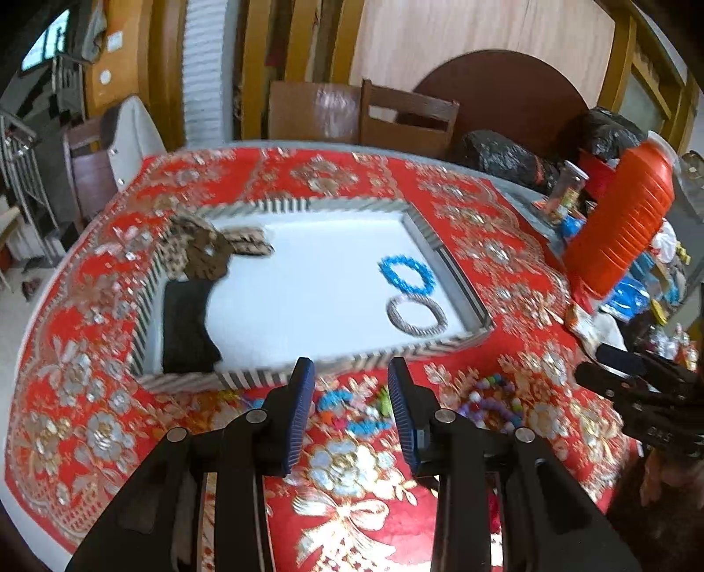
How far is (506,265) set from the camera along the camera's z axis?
37.7 cm

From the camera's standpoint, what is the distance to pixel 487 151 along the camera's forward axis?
2.453ft

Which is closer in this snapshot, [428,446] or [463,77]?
[428,446]

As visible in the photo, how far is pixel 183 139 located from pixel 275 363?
1.212 meters

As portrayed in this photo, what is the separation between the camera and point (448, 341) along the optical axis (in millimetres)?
221

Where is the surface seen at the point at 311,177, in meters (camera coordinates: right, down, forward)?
(-0.074, -0.215, 0.457)

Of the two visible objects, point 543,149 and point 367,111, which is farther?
point 543,149

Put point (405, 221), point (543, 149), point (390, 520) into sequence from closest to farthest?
1. point (390, 520)
2. point (405, 221)
3. point (543, 149)

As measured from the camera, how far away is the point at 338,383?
220mm

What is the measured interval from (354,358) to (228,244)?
196mm

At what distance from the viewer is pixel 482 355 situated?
0.260m

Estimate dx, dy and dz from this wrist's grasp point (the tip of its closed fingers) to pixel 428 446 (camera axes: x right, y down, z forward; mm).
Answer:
(22, 8, -65)

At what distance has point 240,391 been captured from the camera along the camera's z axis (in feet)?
0.648

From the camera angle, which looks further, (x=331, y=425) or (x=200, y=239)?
(x=200, y=239)

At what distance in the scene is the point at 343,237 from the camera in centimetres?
34.4

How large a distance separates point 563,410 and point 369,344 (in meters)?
0.247

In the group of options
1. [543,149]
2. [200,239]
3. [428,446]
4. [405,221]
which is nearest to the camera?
[428,446]

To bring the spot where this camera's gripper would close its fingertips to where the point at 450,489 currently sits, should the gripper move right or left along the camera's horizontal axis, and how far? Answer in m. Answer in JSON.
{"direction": "right", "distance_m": 0.023}

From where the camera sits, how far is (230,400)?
7.54 inches

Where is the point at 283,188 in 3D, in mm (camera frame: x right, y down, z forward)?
(-116, -178, 418)

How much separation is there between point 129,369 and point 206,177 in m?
0.404

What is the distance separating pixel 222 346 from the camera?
8.69 inches

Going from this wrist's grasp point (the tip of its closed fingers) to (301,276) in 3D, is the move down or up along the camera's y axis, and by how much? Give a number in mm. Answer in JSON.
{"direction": "up", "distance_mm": 56}

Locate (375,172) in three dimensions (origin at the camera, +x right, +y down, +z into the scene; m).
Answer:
(0.046, -0.253, 0.514)

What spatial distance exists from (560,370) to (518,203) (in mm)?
511

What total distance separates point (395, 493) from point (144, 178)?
673 millimetres

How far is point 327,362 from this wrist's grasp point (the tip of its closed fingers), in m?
0.065
